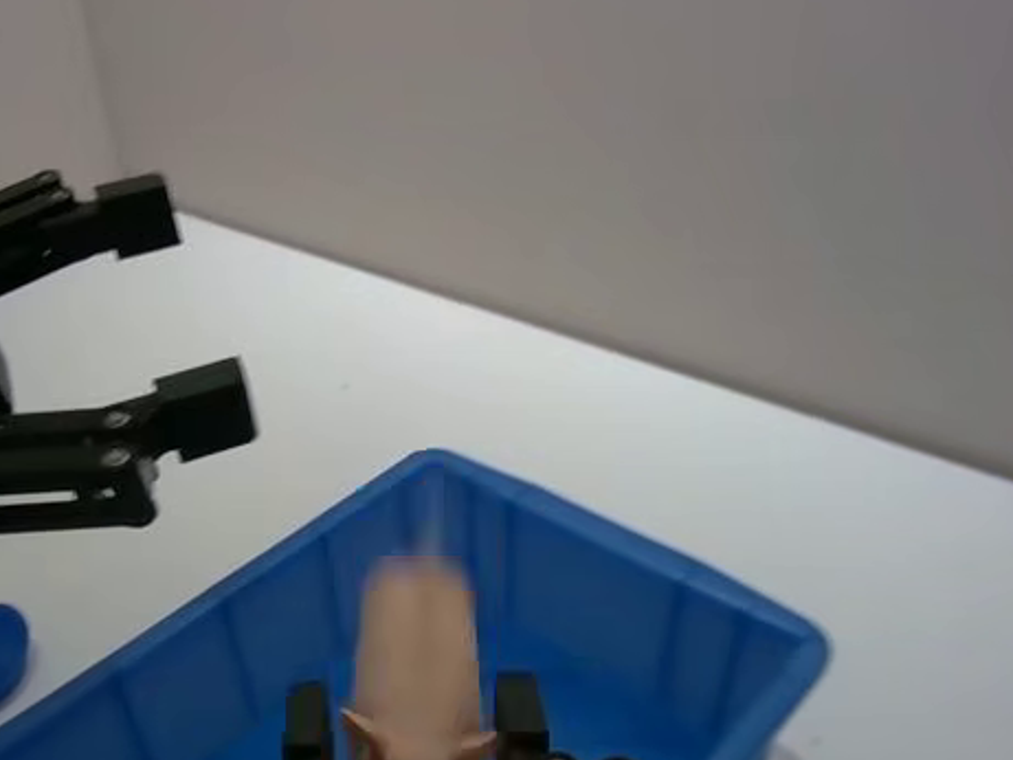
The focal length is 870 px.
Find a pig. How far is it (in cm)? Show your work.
Location: (414, 695)
Endpoints: (346, 725), (482, 714)
Size in pixels = √((482 - 346)² + (725 - 714)²) = 136 px
Physical size ≈ 2.6 cm
Distance = focal length · physical size / size in pixels = 870 · 2.6 / 136 = 16.6 cm
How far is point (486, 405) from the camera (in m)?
0.525
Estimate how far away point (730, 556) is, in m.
0.409
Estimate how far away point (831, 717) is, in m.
0.334
